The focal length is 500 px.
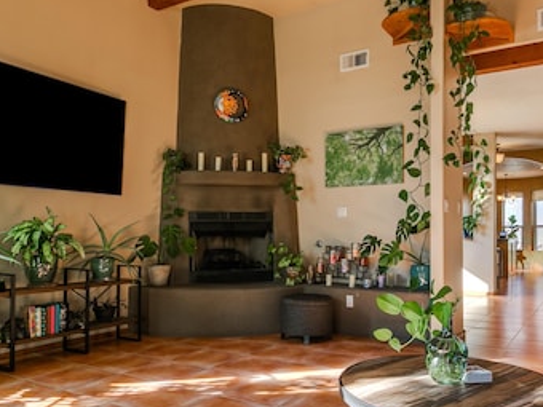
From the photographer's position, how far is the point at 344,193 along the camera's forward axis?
5.27 meters

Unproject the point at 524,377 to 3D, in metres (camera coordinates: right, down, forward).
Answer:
(0.99, 0.68, 1.86)

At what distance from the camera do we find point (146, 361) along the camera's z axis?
3917 millimetres

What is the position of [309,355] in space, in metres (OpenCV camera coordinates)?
(0.32, 1.28, 4.09)

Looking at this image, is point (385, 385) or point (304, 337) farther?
point (304, 337)

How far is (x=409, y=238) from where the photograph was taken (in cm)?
479

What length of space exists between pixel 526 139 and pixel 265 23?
5817mm

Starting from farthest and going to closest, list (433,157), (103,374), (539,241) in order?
(539,241), (433,157), (103,374)

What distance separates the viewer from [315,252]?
17.8 ft

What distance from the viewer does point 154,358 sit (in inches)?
158

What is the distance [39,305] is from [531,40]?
4.79 m

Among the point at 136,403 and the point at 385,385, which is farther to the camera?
the point at 136,403

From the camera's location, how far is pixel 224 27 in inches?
224

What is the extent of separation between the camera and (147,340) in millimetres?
4688

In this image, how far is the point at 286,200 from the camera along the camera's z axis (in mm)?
5553

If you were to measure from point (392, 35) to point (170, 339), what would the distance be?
357 cm

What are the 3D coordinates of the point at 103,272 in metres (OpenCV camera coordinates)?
(-1.48, 0.61, 4.40)

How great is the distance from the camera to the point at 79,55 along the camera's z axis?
15.4 ft

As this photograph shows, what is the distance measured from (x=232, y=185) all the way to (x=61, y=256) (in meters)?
2.07

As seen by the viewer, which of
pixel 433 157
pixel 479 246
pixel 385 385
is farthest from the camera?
pixel 479 246

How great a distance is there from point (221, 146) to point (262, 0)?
5.36 ft

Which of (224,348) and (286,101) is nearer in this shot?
(224,348)

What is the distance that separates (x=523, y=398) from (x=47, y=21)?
4565 millimetres
